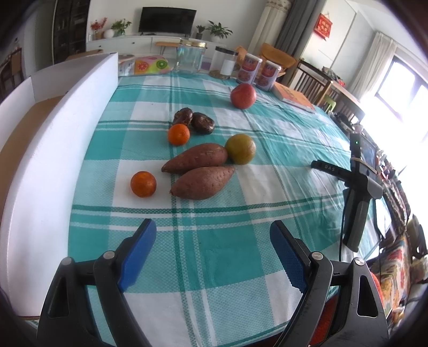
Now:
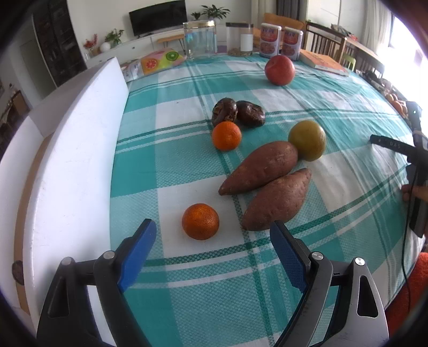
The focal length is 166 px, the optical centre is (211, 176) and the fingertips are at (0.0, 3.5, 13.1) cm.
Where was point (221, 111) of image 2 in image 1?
[180, 117]
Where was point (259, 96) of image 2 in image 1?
[217, 113]
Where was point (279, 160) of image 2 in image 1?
[208, 154]
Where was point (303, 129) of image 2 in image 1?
[236, 138]
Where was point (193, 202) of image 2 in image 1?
[141, 170]
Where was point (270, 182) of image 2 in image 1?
[198, 168]
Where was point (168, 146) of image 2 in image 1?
[136, 133]
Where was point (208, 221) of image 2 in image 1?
[147, 181]
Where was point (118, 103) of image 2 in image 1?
[107, 92]
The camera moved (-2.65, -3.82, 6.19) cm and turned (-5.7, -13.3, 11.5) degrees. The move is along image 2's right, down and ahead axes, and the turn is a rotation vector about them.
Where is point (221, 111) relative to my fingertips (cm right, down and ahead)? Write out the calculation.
In image 1: (180, 117)
Lens distortion: too large to triangulate
Depth ≈ 19.2 cm
Right of the camera ≈ 1.2 cm
Down from the camera ≈ -8.0 cm
Offset = (right, down, depth) − fingertips = (1.2, -8.0, 19.2) − (0.0, 3.5, 13.1) = (1.2, -11.5, 6.1) cm
Between the fingers? no
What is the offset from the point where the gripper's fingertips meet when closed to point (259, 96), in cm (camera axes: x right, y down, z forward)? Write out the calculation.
In image 1: (217, 113)
Lens distortion: too large to triangulate
Depth ≈ 26.4 cm
Right of the camera ≈ 8.6 cm
Down from the camera ≈ -14.5 cm
Offset = (right, down, depth) − fingertips = (8.6, -14.5, 26.4) − (0.0, 3.5, 13.1) = (8.6, -18.0, 13.3) cm
Between the fingers? no
